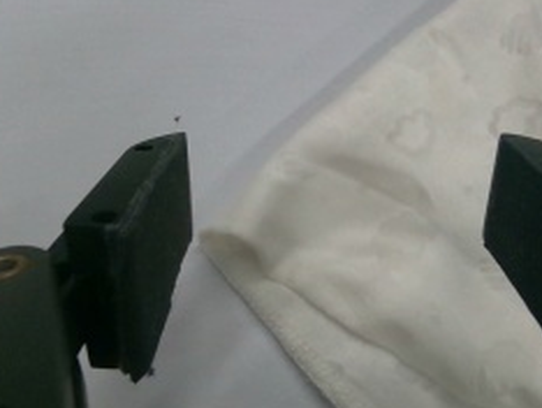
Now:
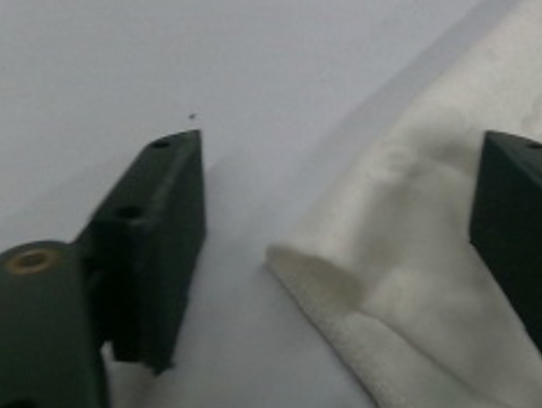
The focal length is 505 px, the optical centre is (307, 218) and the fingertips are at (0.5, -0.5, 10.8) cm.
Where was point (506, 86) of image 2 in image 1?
[374, 111]
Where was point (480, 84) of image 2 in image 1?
[354, 109]
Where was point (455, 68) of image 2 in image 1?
[342, 100]
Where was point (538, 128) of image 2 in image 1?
[399, 141]
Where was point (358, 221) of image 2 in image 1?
[262, 209]
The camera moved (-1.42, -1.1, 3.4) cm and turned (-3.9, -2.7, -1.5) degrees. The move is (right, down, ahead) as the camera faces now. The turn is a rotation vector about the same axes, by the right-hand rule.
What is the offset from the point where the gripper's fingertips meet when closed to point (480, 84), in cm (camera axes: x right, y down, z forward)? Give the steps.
In image 1: (354, 109)
Lens distortion: small
With the camera's turn undone = (354, 109) rotated by (3.9, 2.7, 1.5) degrees = (383, 73)
Parallax in x = 383 - 480 = -97 px
Pixels from centre = 383 - 307 = 76 px
Depth = (focal length * move right - pixels from centre * move ahead) / parallax = (505 * (-1.42) - 76 * 3.4) / (-97) = (-717.1 - 258.4) / (-97) = -975.5 / (-97) = 10.1 cm
Right of the camera = (x - centre x) * depth / focal length = (480 - 307) * 10.1 / 505 = 3.5 cm
Down from the camera = (y - centre y) * depth / focal length = (84 - 218) * 10.1 / 505 = -2.7 cm
From the fingertips = (right, down, depth) - fingertips = (3.5, -2.7, 10.1) - (0.5, -0.5, 10.8) = (3.0, -2.2, -0.7) cm
Is that point where the fingertips would close? no
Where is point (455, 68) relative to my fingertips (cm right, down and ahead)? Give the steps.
In image 1: (342, 100)
Lens distortion: small
With the camera's turn undone = (342, 100) rotated by (3.9, 2.7, 1.5) degrees = (371, 64)
Parallax in x = 371 - 455 = -84 px
Pixels from centre = 371 - 307 = 64 px
Depth = (focal length * move right - pixels from centre * move ahead) / parallax = (505 * (-1.42) - 64 * 3.4) / (-84) = (-717.1 - 217.6) / (-84) = -934.7 / (-84) = 11.1 cm
Right of the camera = (x - centre x) * depth / focal length = (455 - 307) * 11.1 / 505 = 3.3 cm
Down from the camera = (y - centre y) * depth / focal length = (68 - 218) * 11.1 / 505 = -3.3 cm
From the fingertips = (right, down, depth) - fingertips = (3.3, -3.3, 11.1) - (0.5, -0.5, 10.8) = (2.8, -2.8, 0.3) cm
Is that point where the fingertips would close? no
